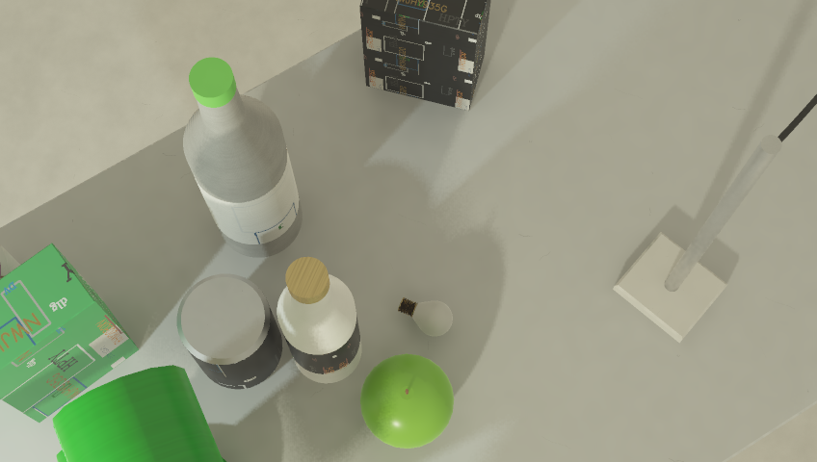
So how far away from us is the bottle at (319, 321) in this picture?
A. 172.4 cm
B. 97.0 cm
B
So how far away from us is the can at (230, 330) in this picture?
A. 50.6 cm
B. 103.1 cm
B
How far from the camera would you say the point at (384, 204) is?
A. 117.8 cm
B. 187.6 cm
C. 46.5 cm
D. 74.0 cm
A
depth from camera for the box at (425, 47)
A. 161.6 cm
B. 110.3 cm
B
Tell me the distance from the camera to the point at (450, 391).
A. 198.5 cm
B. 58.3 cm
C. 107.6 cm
C
